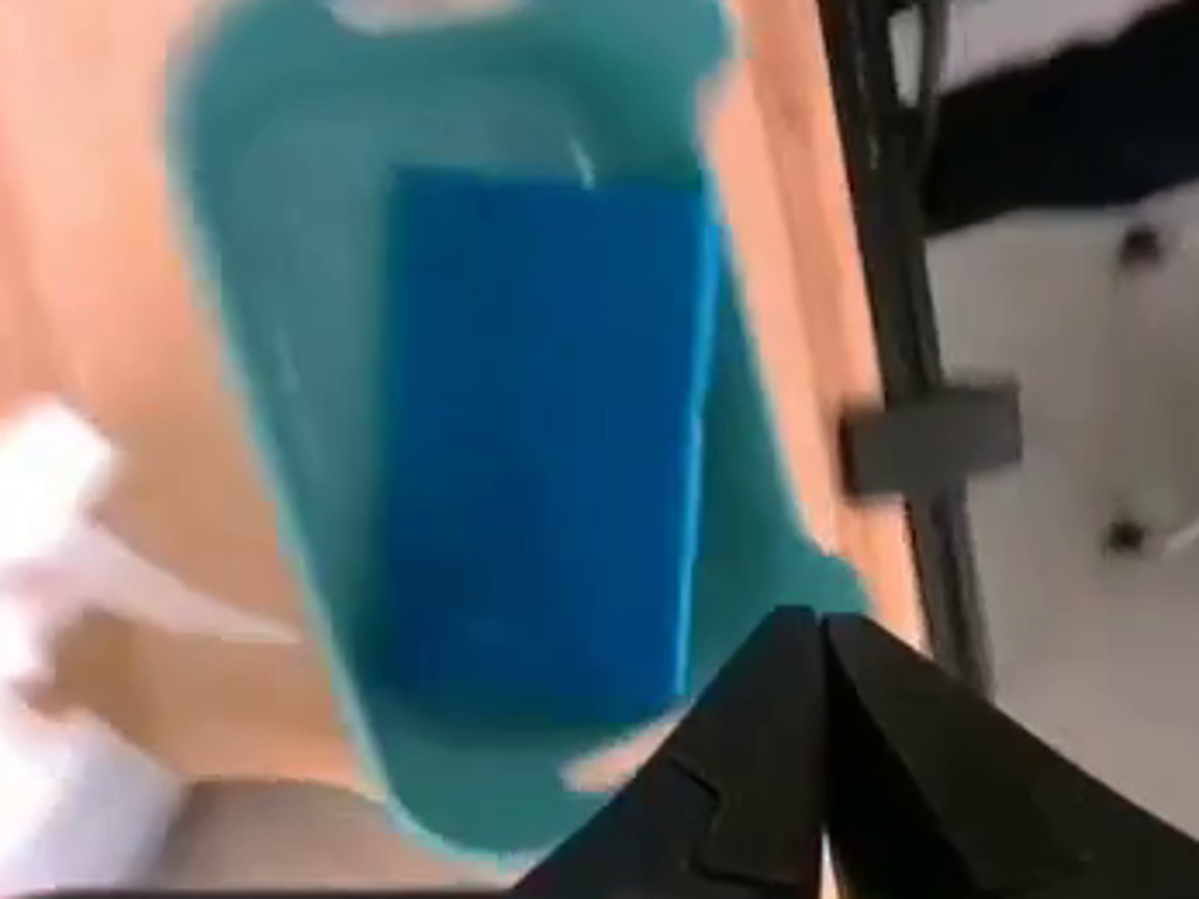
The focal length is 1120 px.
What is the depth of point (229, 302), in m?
0.220
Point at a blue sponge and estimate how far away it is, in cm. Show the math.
Pixel: (537, 430)
Endpoints: (525, 715), (558, 180)
Span in the image = √((558 - 525)² + (715 - 180)²) = 536 px
Physical span ≈ 11.0 cm
Depth = focal length × physical span / span in the image = 1120 × 11.0 / 536 = 23.0 cm
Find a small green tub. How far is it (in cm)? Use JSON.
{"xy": [236, 288], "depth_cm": 22.2}
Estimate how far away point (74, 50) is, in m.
0.210
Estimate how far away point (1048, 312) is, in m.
1.341
